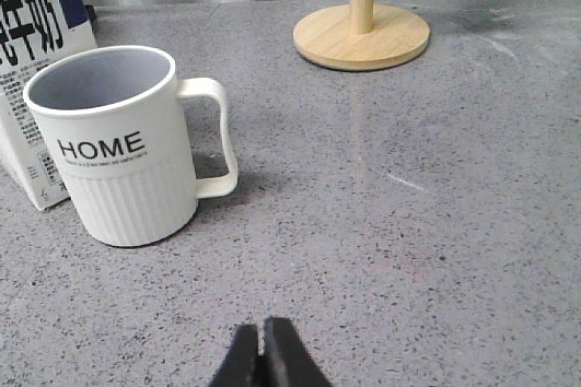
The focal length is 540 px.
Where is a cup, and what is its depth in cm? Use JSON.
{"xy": [106, 107], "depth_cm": 26.9}
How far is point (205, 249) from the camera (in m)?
0.323
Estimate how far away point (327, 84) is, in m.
0.468
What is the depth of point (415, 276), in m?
0.292
